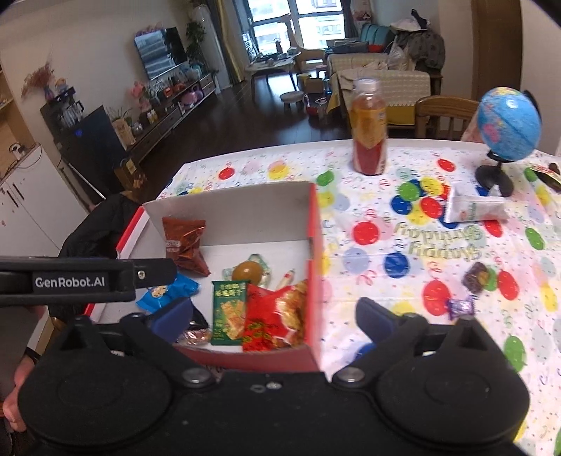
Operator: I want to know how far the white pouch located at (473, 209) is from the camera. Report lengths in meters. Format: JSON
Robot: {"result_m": 0.33}
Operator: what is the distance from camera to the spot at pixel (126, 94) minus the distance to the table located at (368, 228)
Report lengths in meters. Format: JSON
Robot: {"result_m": 1.98}
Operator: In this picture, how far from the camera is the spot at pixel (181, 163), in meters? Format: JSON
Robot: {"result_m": 2.37}
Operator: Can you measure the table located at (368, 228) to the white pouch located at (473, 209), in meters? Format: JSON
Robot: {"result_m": 0.19}
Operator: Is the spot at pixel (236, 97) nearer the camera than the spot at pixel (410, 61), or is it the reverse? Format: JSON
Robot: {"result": "spot at pixel (410, 61)"}
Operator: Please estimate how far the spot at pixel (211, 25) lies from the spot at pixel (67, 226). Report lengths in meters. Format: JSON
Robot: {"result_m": 4.02}
